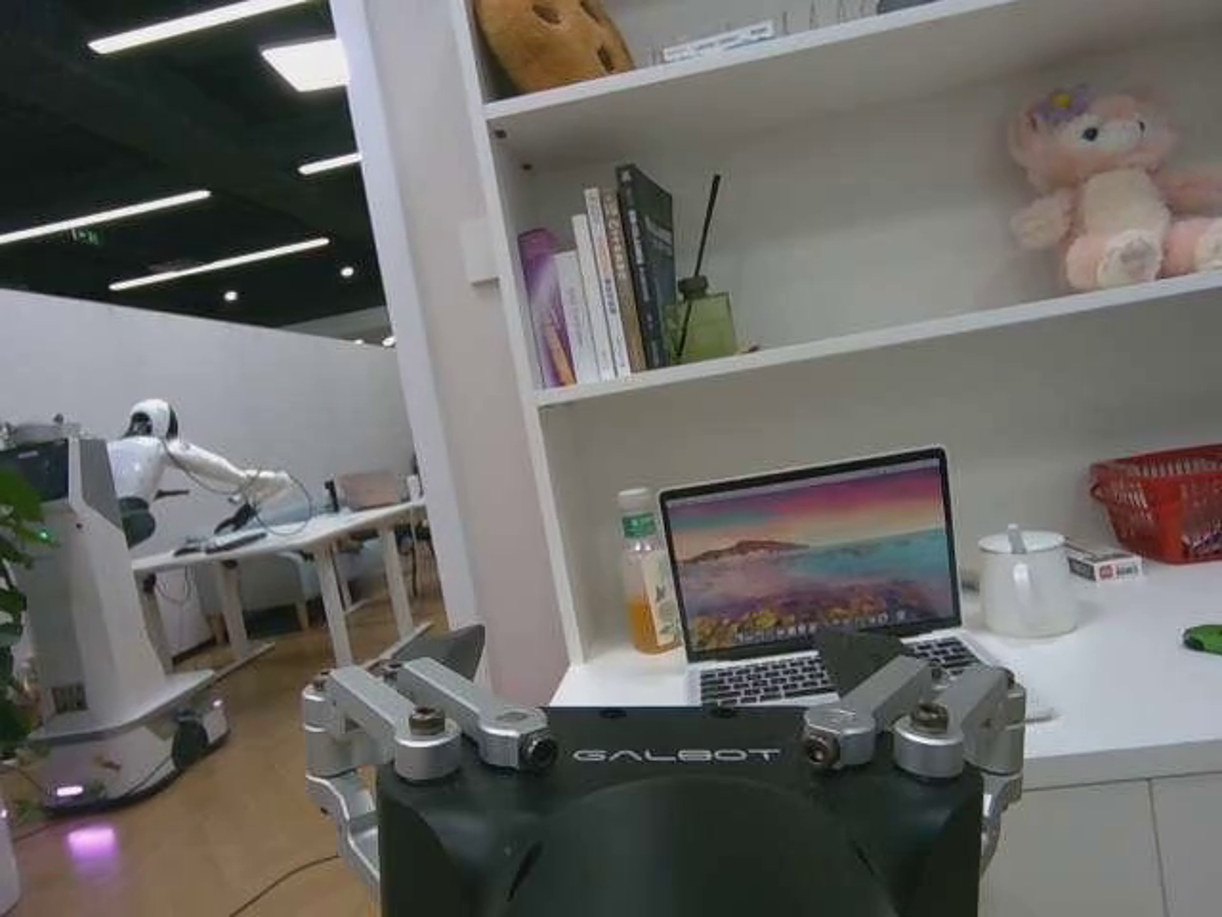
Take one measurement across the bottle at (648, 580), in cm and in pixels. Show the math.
Physical size ≈ 20.1 cm
Edge pixels: (638, 490), (656, 652)
Size in pixels = √((656 − 638)² + (652 − 490)²) = 163 px
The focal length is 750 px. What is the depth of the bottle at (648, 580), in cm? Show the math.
Distance = focal length × physical size / size in pixels = 750 × 20.1 / 163 = 92.5 cm
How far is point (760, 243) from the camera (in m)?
1.095
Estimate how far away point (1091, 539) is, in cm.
107.4
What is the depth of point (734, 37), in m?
0.933
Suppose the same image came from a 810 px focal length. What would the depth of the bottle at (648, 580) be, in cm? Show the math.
Distance = focal length × physical size / size in pixels = 810 × 20.1 / 163 = 99.9 cm
